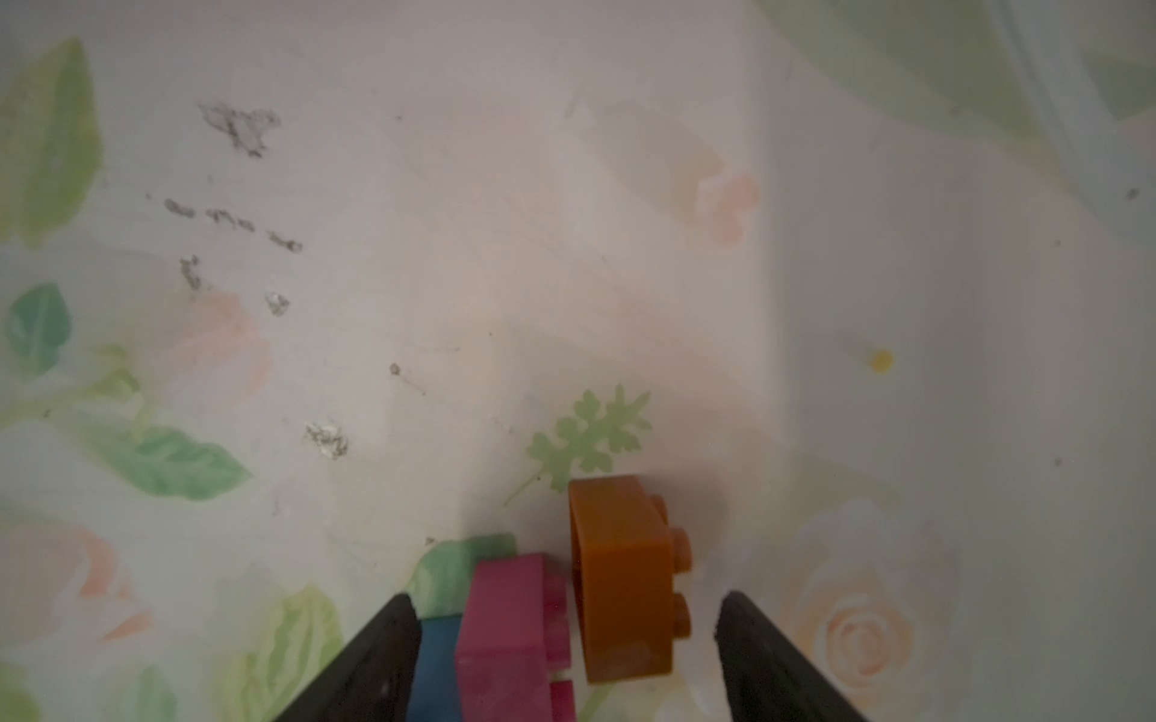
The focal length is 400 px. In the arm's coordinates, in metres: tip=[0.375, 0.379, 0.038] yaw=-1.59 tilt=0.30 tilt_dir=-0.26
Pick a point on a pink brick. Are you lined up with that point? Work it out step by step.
Pink brick: at (515, 633)
Going straight down, the gripper lands at: (569, 603)
Gap right in the image ≈ -0.012 m
Gap up in the image ≈ -0.003 m
Image right, in the arm's axes = (cos(yaw), sin(yaw)) = (cos(-1.59), sin(-1.59)) = (-0.019, -1.000)
Image up, in the arm's axes = (-sin(yaw), cos(yaw)) = (1.000, -0.019)
Move = gap right × image right + gap up × image up = -0.012 × (-0.019, -1.000) + (-0.003) × (1.000, -0.019) = (-0.003, 0.012) m
Goal = tip + move = (0.375, 0.379) + (-0.003, 0.012) = (0.372, 0.391) m
Length of the move = √((-0.003)² + 0.012²) = 0.012 m
Lined up (within 0.02 m)? 0.012 < 0.02, so yes
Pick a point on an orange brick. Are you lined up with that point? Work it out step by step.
Orange brick: at (632, 555)
Going straight down, the gripper lands at: (569, 603)
Gap right in the image ≈ 0.014 m
Gap up in the image ≈ 0.016 m
Image right, in the arm's axes = (cos(yaw), sin(yaw)) = (cos(-1.59), sin(-1.59)) = (-0.019, -1.000)
Image up, in the arm's axes = (-sin(yaw), cos(yaw)) = (1.000, -0.019)
Move = gap right × image right + gap up × image up = 0.014 × (-0.019, -1.000) + 0.016 × (1.000, -0.019) = (0.016, -0.014) m
Goal = tip + move = (0.375, 0.379) + (0.016, -0.014) = (0.391, 0.365) m
Length of the move = √(0.016² + (-0.014)²) = 0.021 m
Lined up (within 0.02 m)? 0.021 ≥ 0.02, so no
